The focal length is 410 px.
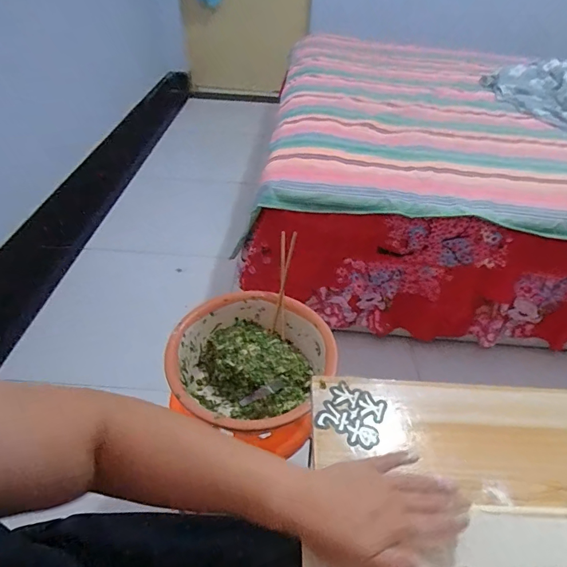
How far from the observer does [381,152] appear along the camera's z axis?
3.755 feet

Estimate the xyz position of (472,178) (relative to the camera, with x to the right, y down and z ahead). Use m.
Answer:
(0.505, -0.279, 1.083)

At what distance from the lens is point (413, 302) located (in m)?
1.131

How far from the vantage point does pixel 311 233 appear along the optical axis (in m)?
1.020

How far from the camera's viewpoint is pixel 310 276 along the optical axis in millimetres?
1117

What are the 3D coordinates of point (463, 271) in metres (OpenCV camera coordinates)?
(0.475, -0.033, 1.074)

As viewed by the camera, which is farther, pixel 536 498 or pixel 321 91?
pixel 321 91

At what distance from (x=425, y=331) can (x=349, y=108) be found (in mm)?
756

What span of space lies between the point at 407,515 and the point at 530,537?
0.461 ft

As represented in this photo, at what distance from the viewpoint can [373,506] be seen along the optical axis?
35.5 centimetres

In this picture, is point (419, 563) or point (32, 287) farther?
point (32, 287)

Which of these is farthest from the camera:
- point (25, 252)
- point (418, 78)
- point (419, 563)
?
point (418, 78)

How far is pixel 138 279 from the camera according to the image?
1.497m

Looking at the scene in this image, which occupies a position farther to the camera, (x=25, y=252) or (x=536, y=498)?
(x=25, y=252)

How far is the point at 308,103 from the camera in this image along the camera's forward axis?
1.313 m

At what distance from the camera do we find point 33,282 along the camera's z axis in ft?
4.325

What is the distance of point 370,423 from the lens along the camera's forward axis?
0.490 m

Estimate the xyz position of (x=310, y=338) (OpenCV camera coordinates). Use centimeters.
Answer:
(5.4, 10.9, 80.7)

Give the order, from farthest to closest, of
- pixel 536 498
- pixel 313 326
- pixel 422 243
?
1. pixel 422 243
2. pixel 313 326
3. pixel 536 498

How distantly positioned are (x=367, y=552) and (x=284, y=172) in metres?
0.869

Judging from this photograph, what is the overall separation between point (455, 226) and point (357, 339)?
485mm

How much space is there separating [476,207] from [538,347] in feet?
1.869

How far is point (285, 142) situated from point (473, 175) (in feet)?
1.724
